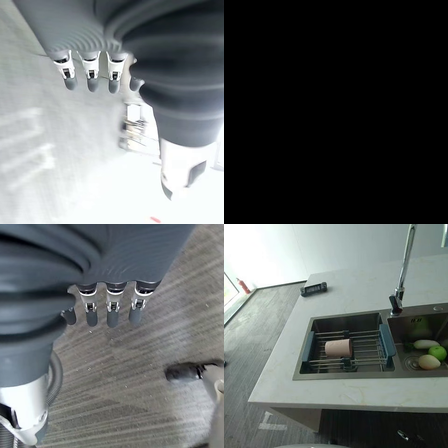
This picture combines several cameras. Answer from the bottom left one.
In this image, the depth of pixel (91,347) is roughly 0.642 m.
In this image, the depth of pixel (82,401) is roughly 0.650 m.
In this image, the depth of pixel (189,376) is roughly 0.510 m.
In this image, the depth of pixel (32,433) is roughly 0.065 m.
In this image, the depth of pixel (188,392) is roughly 0.525 m.
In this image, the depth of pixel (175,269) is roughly 0.546 m.
